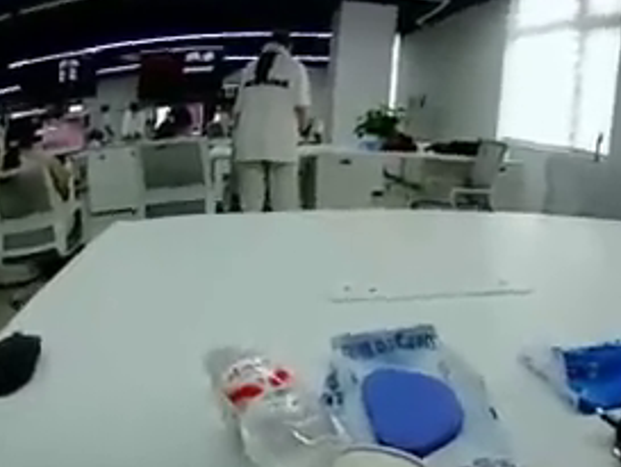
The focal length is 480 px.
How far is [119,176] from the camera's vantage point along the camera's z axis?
502.5 centimetres

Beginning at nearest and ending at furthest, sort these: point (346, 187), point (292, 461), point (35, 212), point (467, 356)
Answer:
point (292, 461) → point (467, 356) → point (35, 212) → point (346, 187)

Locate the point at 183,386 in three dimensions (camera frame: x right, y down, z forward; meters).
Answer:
(-0.120, 0.129, 0.408)

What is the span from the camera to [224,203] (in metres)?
3.103

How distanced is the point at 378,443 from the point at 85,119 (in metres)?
3.800

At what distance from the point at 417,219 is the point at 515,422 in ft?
2.636

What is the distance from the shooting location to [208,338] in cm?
50.3

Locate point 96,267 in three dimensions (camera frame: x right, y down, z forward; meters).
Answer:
(-0.382, 0.040, 0.790)

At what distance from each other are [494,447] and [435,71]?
6.672 meters

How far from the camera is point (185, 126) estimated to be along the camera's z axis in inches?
114.32

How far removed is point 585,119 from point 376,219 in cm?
334.8

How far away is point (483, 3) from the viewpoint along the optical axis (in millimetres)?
5257

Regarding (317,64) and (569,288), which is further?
(317,64)

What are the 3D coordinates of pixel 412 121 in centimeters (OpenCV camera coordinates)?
(144.5, -169.7, 696.4)

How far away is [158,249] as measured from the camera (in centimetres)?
88.1

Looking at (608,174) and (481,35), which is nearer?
(608,174)

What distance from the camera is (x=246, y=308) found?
22.84 inches

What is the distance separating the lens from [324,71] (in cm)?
645.7

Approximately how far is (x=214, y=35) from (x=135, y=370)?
635.3 cm

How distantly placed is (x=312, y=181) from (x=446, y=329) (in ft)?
9.708

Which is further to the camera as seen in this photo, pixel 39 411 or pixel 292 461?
pixel 39 411

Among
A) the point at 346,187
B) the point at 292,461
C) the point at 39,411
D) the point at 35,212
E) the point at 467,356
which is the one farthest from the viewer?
the point at 346,187

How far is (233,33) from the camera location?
6073 millimetres
